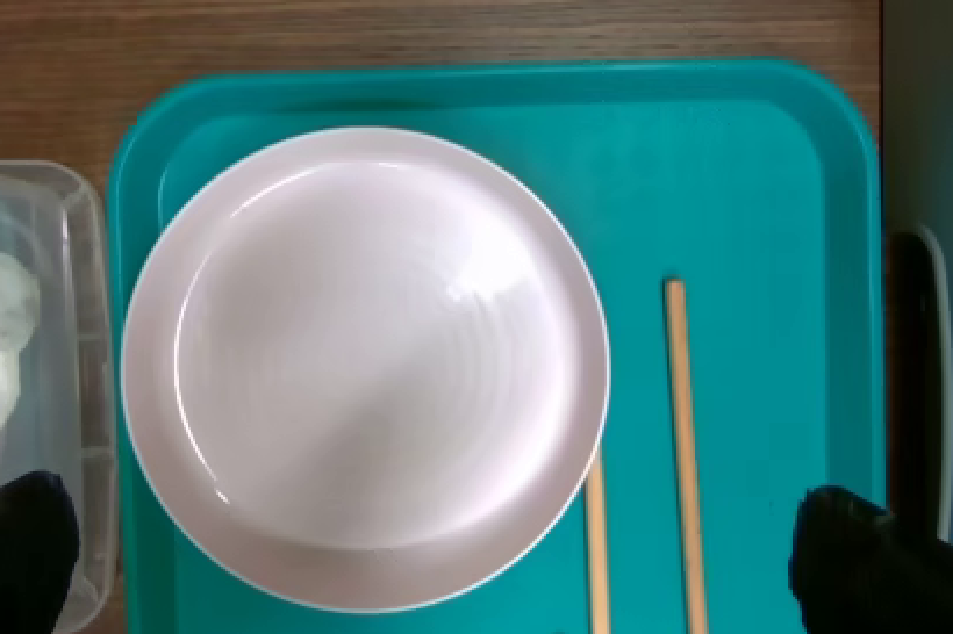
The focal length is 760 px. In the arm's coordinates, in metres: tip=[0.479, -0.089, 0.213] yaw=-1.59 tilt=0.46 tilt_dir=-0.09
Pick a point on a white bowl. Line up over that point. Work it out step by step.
White bowl: pixel (366, 363)
Where the gripper would land: (415, 330)
Error right in the image: about -0.020 m
Error up in the image: about -0.013 m
Image right, in the arm's axes = (cos(yaw), sin(yaw)) = (cos(-1.59), sin(-1.59)) = (-0.019, -1.000)
Image up, in the arm's axes = (-sin(yaw), cos(yaw)) = (1.000, -0.019)
Move = error right * image right + error up * image up = -0.020 * (-0.019, -1.000) + (-0.013) * (1.000, -0.019) = (-0.013, 0.020) m
Goal = tip + move = (0.479, -0.089) + (-0.013, 0.020) = (0.466, -0.069) m
Distance to move = sqrt((-0.013)^2 + 0.020^2) = 0.024 m
Lined up before the move (within 0.02 m)? 0.024 >= 0.02, so no
